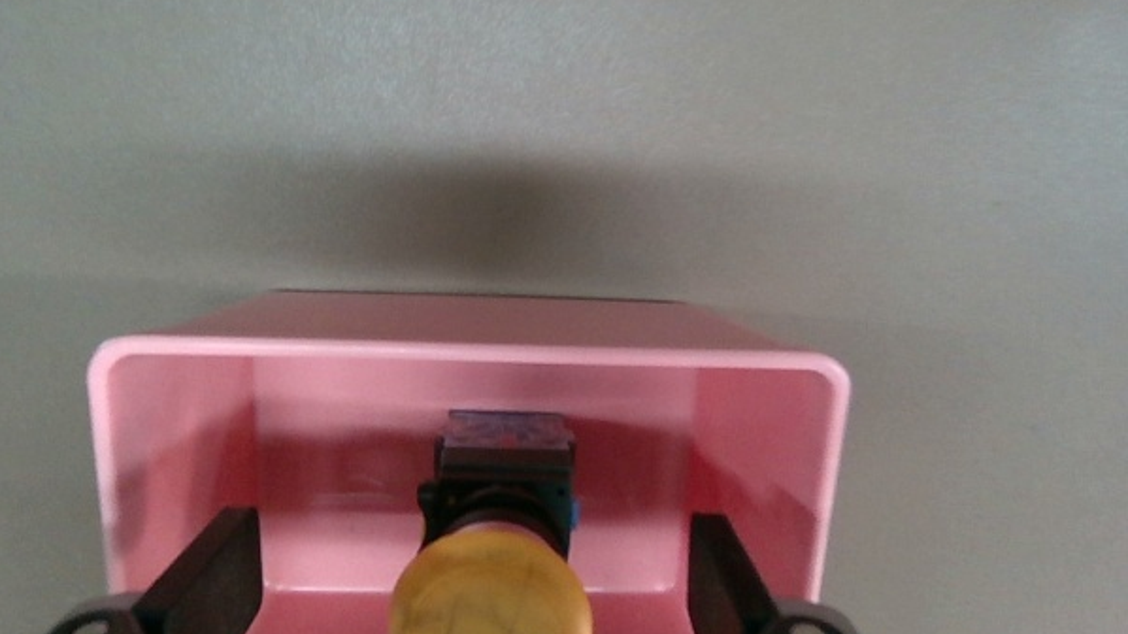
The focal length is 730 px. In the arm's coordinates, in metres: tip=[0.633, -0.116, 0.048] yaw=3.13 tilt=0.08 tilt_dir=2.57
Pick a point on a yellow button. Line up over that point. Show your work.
Yellow button: pixel (491, 625)
Where the gripper would land: (481, 531)
Offset right in the image ≈ 0.002 m
Offset up in the image ≈ -0.001 m
Image right, in the arm's axes = (cos(yaw), sin(yaw)) = (cos(3.13), sin(3.13)) = (-1.000, 0.012)
Image up, in the arm's axes = (-sin(yaw), cos(yaw)) = (-0.012, -1.000)
Move = offset right × image right + offset up × image up = 0.002 × (-1.000, 0.012) + (-0.001) × (-0.012, -1.000) = (-0.002, 0.001) m
Target = tip + move = (0.633, -0.116) + (-0.002, 0.001) = (0.631, -0.115) m
Distance to move = √((-0.002)² + 0.001²) = 0.002 m
Lined up before moving (within 0.02 m)? 0.002 < 0.02, so yes
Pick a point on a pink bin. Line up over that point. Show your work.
Pink bin: pixel (827, 451)
Where the gripper would land: (481, 531)
Offset right in the image ≈ 0.071 m
Offset up in the image ≈ 0.023 m
Image right, in the arm's axes = (cos(yaw), sin(yaw)) = (cos(3.13), sin(3.13)) = (-1.000, 0.012)
Image up, in the arm's axes = (-sin(yaw), cos(yaw)) = (-0.012, -1.000)
Move = offset right × image right + offset up × image up = 0.071 × (-1.000, 0.012) + 0.023 × (-0.012, -1.000) = (-0.071, -0.022) m
Target = tip + move = (0.633, -0.116) + (-0.071, -0.022) = (0.562, -0.138) m
Distance to move = √((-0.071)² + (-0.022)²) = 0.074 m
Lined up before moving (within 0.02 m)? 0.074 ≥ 0.02, so no
